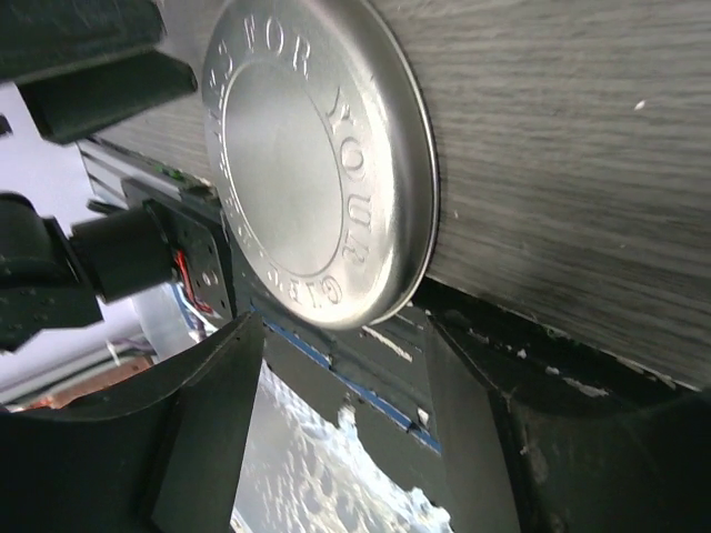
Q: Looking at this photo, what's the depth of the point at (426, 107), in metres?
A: Maybe 0.122 m.
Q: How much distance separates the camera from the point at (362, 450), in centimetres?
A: Around 22.0 cm.
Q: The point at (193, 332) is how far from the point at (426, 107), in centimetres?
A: Close to 33.0 cm.
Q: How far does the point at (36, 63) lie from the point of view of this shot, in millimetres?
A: Its depth is about 131 mm.
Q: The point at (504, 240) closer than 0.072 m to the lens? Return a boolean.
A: false
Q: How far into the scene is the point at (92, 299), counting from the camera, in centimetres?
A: It's roughly 28.4 cm from the lens.
